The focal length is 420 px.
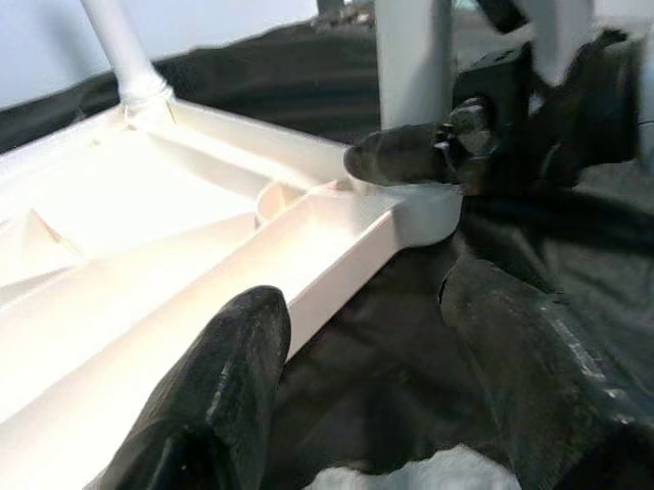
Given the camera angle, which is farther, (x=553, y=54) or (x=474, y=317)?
(x=553, y=54)

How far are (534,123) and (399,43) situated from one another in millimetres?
68

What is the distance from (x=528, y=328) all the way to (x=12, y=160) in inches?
15.37

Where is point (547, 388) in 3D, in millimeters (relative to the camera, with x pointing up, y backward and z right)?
(-21, -62, 32)

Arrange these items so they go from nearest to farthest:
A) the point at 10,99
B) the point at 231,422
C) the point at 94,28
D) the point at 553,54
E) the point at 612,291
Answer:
the point at 231,422 → the point at 553,54 → the point at 612,291 → the point at 94,28 → the point at 10,99

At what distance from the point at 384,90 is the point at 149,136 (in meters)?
0.247

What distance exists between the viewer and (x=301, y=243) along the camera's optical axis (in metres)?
0.231

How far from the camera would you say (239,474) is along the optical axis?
0.062 meters

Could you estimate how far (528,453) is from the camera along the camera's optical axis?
0.067 m

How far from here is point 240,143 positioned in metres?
0.305

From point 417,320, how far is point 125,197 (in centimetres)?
23.1

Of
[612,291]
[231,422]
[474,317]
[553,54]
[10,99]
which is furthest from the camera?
[10,99]

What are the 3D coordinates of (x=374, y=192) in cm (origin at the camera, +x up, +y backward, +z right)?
(2.9, -22.8, 2.3)

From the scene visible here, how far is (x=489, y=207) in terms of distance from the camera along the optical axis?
9.59 inches

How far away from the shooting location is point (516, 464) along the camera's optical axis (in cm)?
7.1

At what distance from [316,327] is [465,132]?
4.18 inches

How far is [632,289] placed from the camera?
19.0 centimetres

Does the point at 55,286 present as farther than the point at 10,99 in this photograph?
No

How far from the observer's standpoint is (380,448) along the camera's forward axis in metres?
0.152

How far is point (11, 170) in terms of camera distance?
1.044ft

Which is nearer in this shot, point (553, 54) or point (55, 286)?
point (553, 54)

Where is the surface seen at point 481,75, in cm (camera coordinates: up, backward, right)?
(6.7, -16.3, 5.8)
